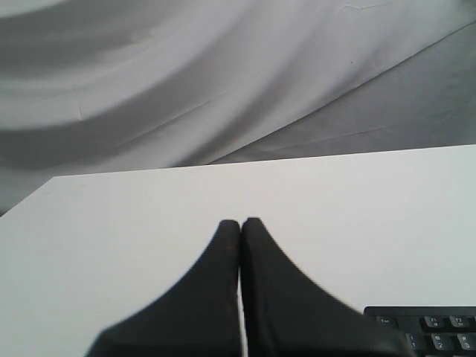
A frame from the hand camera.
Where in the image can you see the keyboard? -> <435, 331>
